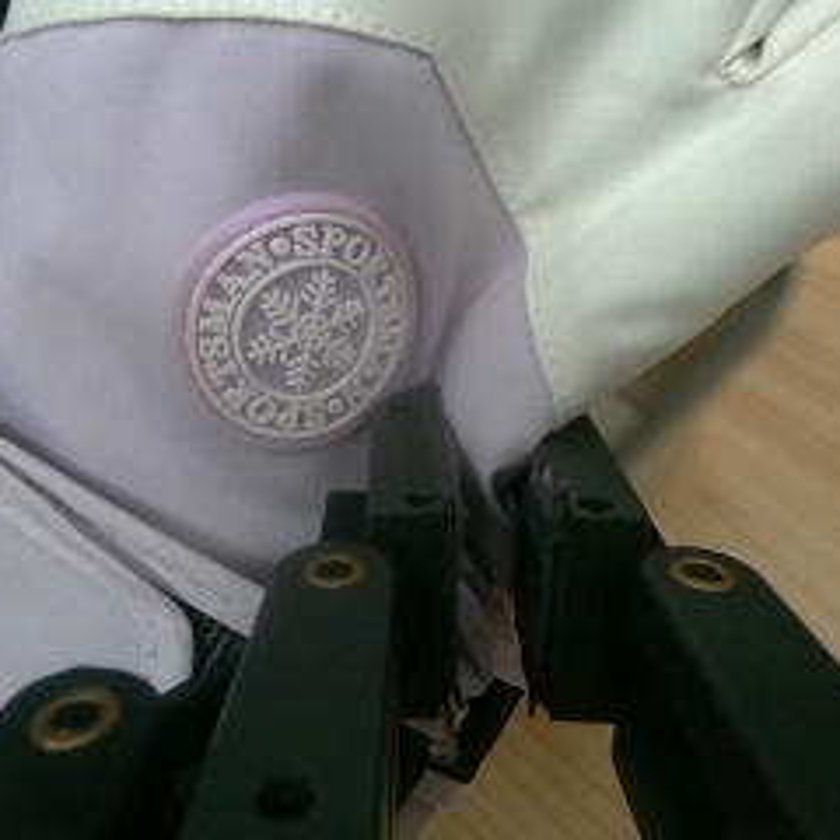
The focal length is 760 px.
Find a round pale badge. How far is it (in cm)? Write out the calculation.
Position in the image: (299, 316)
Endpoints: (218, 253), (384, 388)
Apparent span = sqrt((384 - 218)^2 + (388 - 253)^2) = 214 px
Physical span: about 2.5 cm
Distance = focal length * physical span / apparent span = 760 * 2.5 / 214 = 8.9 cm
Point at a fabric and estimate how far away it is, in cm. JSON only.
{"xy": [292, 208], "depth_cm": 8.5}
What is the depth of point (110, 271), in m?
0.086
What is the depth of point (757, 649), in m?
0.061
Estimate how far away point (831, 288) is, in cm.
31.3
